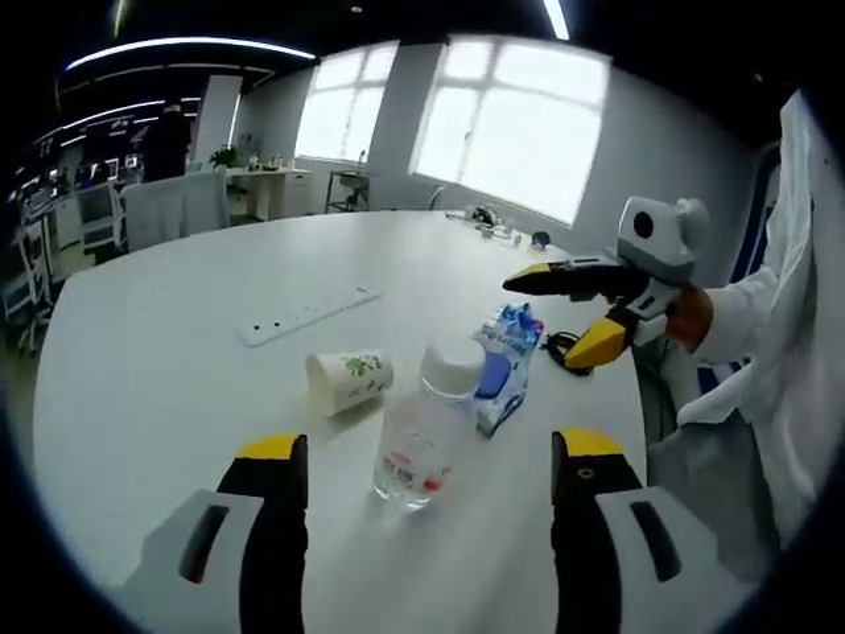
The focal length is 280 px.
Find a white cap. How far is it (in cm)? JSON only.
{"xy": [453, 362], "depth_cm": 13.0}
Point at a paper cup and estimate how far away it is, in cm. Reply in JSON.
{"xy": [345, 379], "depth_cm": 26.0}
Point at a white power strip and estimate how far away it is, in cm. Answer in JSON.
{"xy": [256, 330], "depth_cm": 35.8}
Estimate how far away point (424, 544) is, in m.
0.18
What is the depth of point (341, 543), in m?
0.16
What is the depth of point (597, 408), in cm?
38.6
